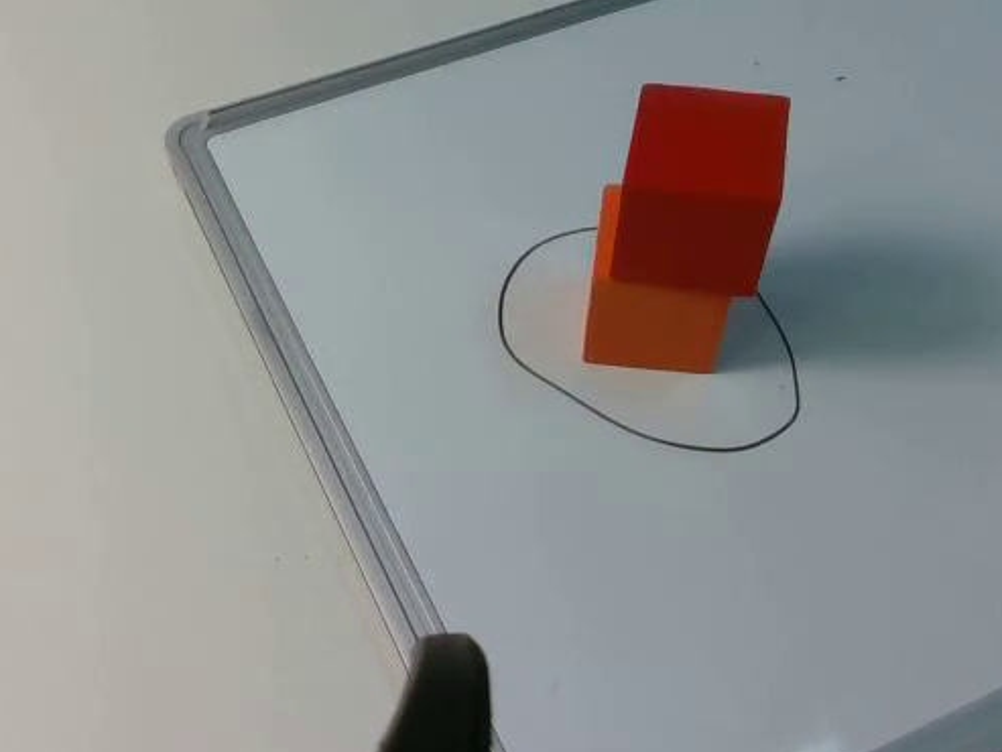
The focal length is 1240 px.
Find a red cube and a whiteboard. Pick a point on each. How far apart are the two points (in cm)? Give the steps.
Red cube: at (708, 153), depth: about 41.0 cm
Whiteboard: at (789, 631), depth: about 41.2 cm
Offset across the image: about 15.9 cm
Depth offset = 41.2 - 41.0 = 0.2 cm
Straight-line distance = sqrt(offset across the image^2 + depth offset^2) = sqrt(15.9^2 + 0.2^2) = 15.9 cm
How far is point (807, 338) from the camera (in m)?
0.488
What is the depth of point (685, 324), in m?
0.454
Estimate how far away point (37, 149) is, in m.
0.586
